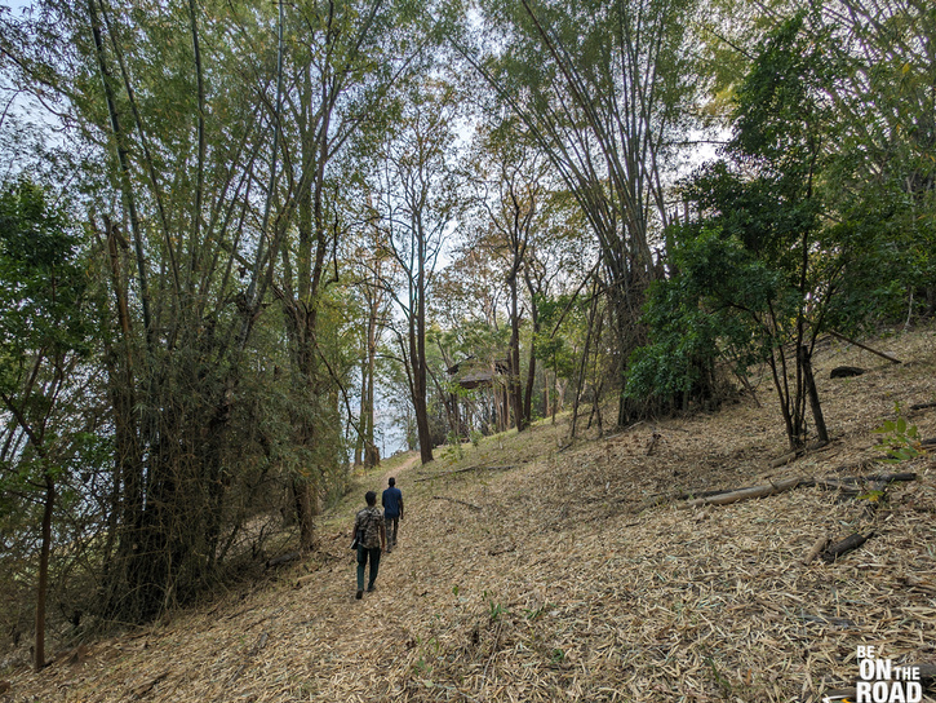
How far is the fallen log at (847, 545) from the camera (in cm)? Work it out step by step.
Edge pixels: (822, 559), (871, 531)
Real size ≈ 29.4 cm
Size in pixels = √((871 - 822)² + (559 - 531)²) = 56 px
Focal length ≈ 400 px
Depth = focal length · real size / size in pixels = 400 · 29.4 / 56 = 210.0 cm
